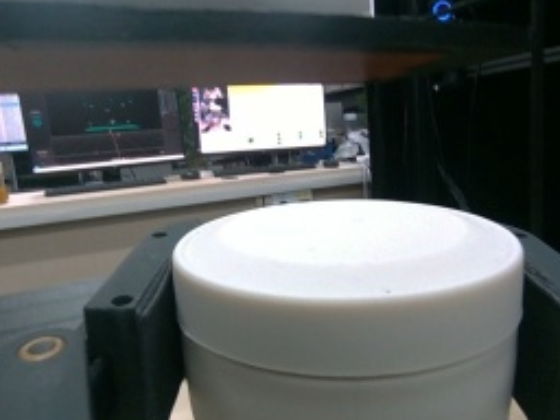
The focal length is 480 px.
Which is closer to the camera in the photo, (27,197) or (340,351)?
(340,351)

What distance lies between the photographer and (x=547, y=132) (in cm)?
117.1

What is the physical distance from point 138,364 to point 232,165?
179.7 centimetres

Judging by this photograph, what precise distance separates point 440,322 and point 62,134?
1.787 metres

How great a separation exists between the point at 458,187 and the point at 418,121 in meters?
0.231

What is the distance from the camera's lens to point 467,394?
0.219 feet

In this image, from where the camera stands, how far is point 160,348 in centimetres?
7.8

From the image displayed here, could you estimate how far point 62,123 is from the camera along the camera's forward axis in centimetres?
165.3

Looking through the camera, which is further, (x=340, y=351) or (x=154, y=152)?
(x=154, y=152)

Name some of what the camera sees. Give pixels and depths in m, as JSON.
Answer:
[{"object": "lid", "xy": [348, 285], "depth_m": 0.064}]

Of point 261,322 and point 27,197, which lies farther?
point 27,197

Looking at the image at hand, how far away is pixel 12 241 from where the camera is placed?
1265 mm

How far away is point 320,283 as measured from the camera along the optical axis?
0.065 meters

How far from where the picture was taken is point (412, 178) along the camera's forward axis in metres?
1.419

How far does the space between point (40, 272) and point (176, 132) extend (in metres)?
0.734

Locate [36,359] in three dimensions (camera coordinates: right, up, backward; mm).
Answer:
(-34, -21, -67)

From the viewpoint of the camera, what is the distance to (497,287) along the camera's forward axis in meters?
0.067

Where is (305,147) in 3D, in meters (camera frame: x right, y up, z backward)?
(0.104, 0.253, -1.930)
